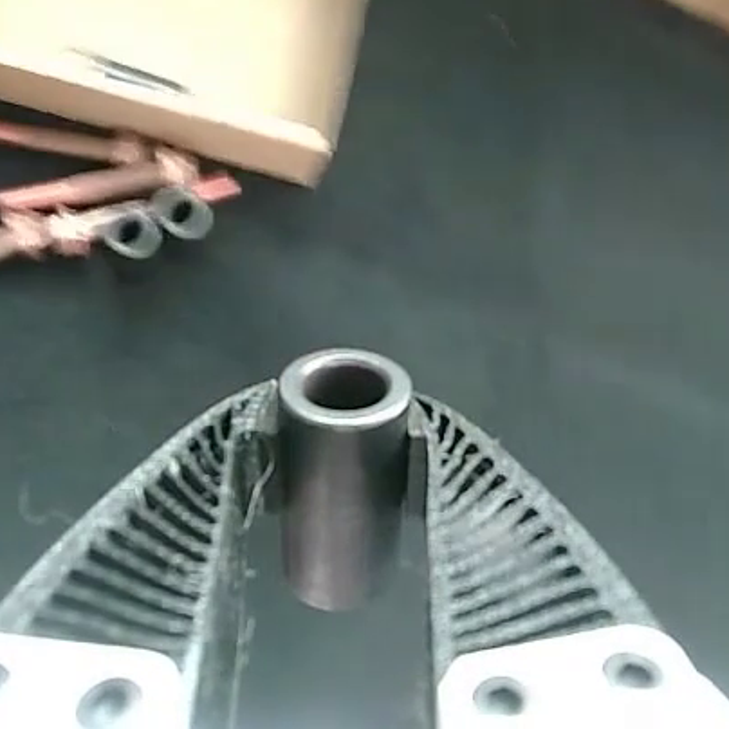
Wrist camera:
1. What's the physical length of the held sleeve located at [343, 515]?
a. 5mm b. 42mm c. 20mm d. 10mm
b
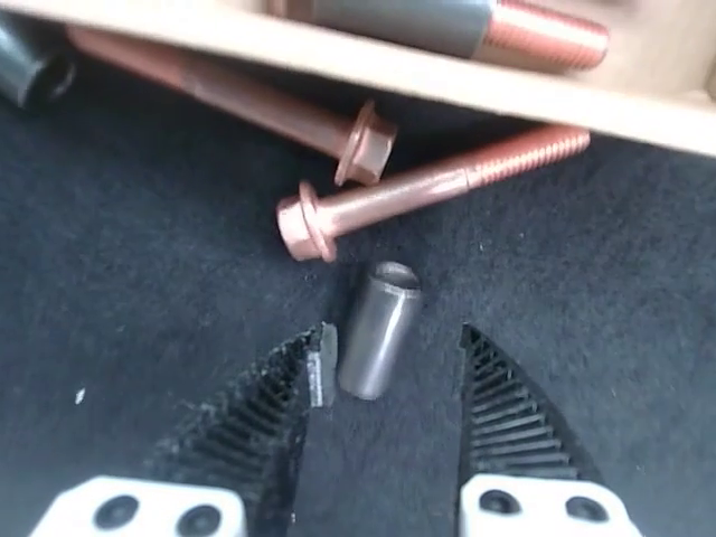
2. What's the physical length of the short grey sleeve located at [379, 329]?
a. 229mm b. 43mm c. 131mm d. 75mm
b
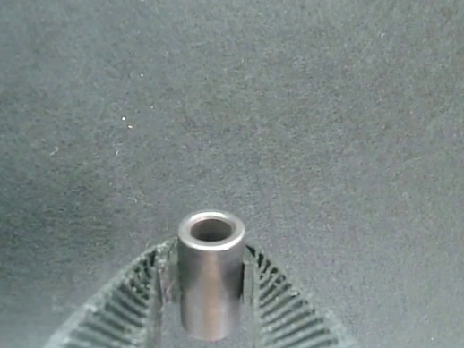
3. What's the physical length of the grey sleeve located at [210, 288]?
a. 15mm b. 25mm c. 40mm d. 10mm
c
